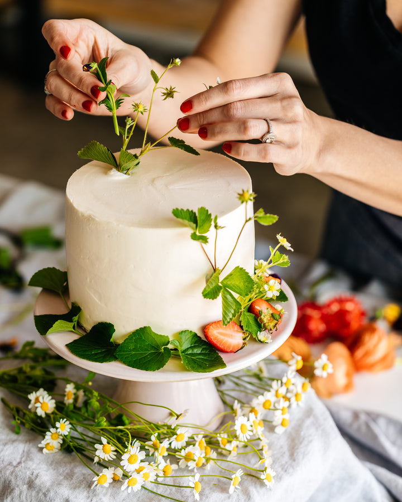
Q1. Distance from the halved strawberry @ (225, 336) to the white frosted cake @ (151, 240) in centimeters? Roughly is fine.
A1. 10 centimeters

Q2. Tell me the width of the halved strawberry @ (225, 336) in the real world. In centimeters, please. Roughly is fine.
A2. 3 centimeters

Q3. What's the minimum gripper opening that fits around the strawberry plant sprig @ (130, 122) in centimeters? Roughly is fine.
A3. 8 centimeters

Q4. Edge to edge, how wide is the white frosted cake @ (151, 240) in centimeters? Roughly is fine.
A4. 17 centimeters

